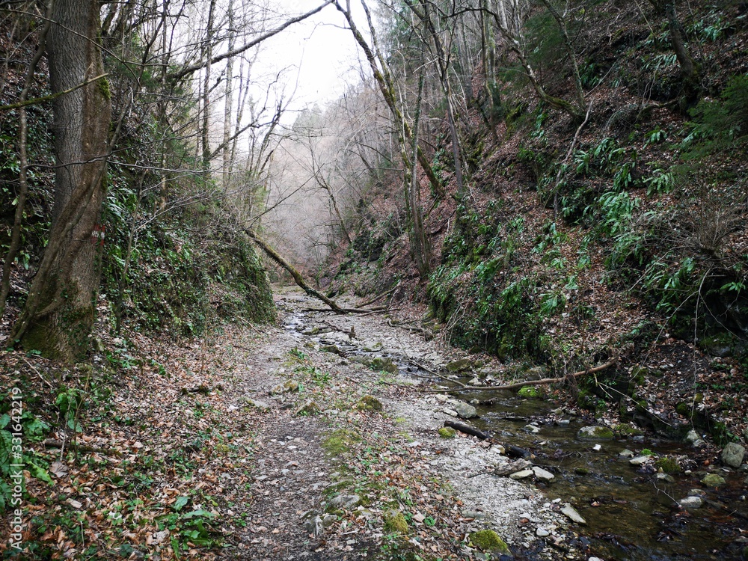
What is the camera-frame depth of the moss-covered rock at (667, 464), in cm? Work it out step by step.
Edges: (655, 465), (679, 465)
Physical size parallel to the image plane: about 31.9 cm
Size in the image = 679 - 655 = 24 px
Focal length: about 380 px
Distance = focal length * physical size / size in the image = 380 * 31.9 / 24 = 505.1 cm
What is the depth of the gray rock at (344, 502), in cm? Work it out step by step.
Edges: (329, 501), (359, 501)
Physical size parallel to the image plane: about 32.8 cm
Size in the image = 359 - 329 = 30 px
Distance = focal length * physical size / size in the image = 380 * 32.8 / 30 = 415.5 cm
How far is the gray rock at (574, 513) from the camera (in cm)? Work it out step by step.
Edges: (564, 503), (585, 524)
Physical size parallel to the image plane: about 35.6 cm
Size in the image = sqrt((585 - 564)^2 + (524 - 503)^2) = 30 px
Distance = focal length * physical size / size in the image = 380 * 35.6 / 30 = 450.9 cm
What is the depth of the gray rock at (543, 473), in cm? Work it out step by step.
Edges: (532, 468), (554, 478)
Physical size parallel to the image plane: about 33.7 cm
Size in the image = sqrt((554 - 532)^2 + (478 - 468)^2) = 24 px
Distance = focal length * physical size / size in the image = 380 * 33.7 / 24 = 533.6 cm
